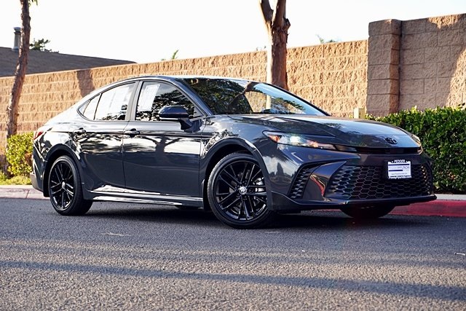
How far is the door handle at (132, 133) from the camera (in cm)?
852.6
